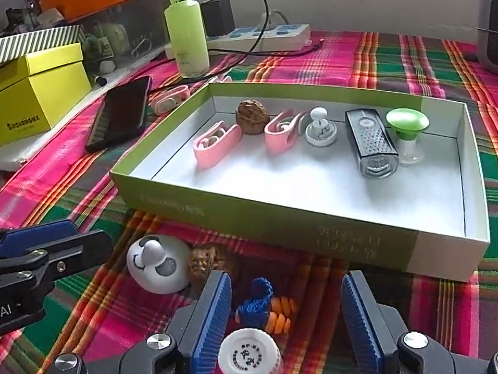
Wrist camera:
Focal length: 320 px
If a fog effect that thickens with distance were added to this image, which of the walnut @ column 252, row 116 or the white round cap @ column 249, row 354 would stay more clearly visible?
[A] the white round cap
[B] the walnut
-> [A] the white round cap
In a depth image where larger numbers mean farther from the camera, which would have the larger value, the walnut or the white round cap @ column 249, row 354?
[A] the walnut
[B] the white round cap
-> [A] the walnut
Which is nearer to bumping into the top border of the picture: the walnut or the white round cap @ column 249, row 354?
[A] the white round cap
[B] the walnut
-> [B] the walnut
